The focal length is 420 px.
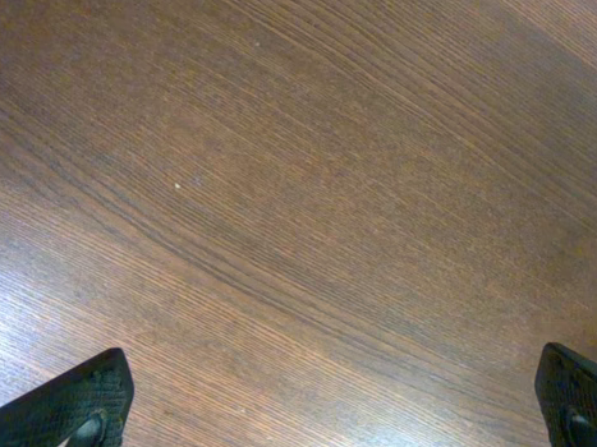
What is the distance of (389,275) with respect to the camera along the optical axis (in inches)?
11.32

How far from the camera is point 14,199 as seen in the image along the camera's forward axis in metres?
0.28

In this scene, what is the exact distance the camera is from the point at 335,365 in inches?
11.35

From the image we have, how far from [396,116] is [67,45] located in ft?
0.72

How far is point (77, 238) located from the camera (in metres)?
0.28

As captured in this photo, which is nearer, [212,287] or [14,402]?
[14,402]

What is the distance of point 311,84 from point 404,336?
18.7 centimetres

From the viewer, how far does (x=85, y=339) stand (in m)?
0.28

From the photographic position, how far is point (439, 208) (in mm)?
287

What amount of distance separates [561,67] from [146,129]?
0.976ft

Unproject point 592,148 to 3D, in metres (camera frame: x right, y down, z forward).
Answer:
(0.221, -0.056, 0.290)

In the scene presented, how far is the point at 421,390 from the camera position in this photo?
0.955 ft

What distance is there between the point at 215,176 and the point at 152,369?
135mm

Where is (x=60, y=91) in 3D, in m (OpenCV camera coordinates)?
(-0.150, -0.084, 0.276)

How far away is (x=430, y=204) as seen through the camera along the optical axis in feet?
0.94

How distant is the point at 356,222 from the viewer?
285mm

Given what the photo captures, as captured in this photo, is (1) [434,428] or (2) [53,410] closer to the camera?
(2) [53,410]

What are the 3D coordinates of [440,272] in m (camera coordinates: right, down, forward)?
(0.102, 0.035, 0.289)

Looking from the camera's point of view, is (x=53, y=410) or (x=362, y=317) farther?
(x=362, y=317)

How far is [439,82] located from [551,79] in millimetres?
87

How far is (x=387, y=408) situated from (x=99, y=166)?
25.5 cm
